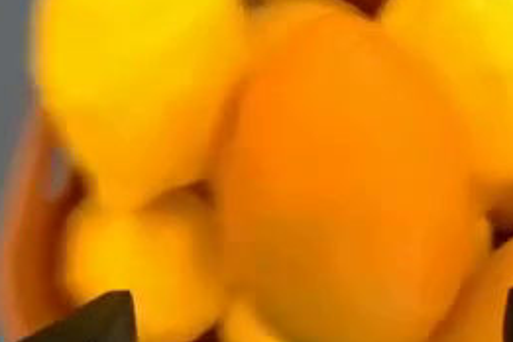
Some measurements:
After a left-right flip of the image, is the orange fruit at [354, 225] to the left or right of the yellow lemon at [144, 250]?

Left

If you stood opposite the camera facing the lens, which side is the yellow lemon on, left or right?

Right

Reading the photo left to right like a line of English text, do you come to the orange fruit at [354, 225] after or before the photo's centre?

After

